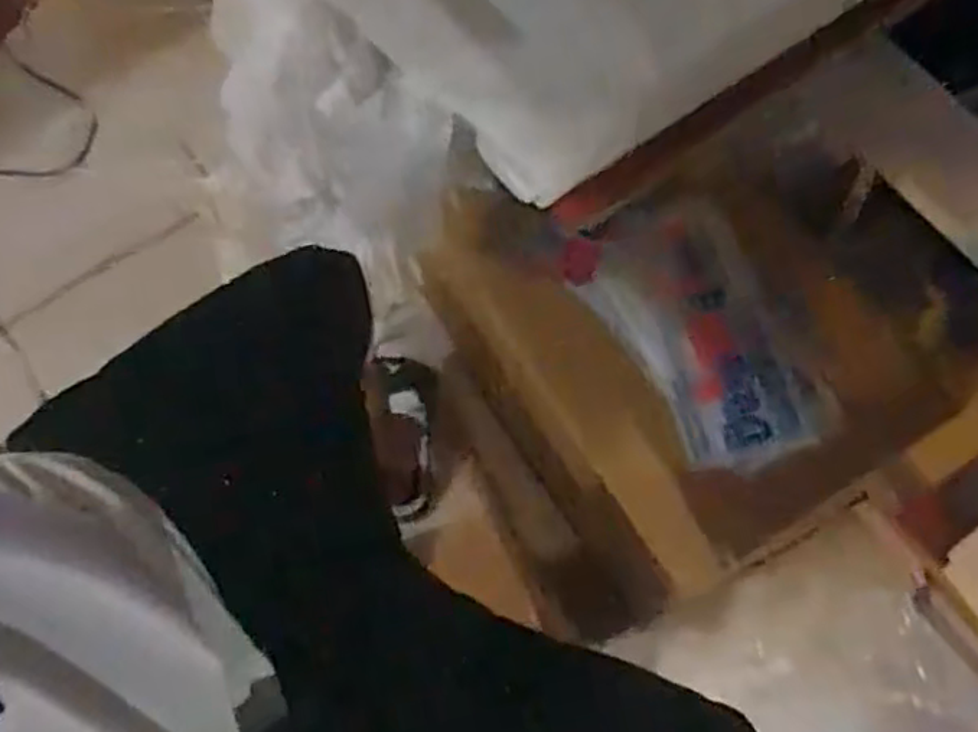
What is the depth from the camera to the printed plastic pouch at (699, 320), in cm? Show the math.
Opposite edges: (625, 215), (777, 458)
Real span across the view: about 25.6 cm
Span in pixels = sqrt((777 - 625)^2 + (458 - 215)^2) = 287 px
Focal length: about 890 px
Distance = focal length * real span / span in pixels = 890 * 25.6 / 287 = 79.4 cm
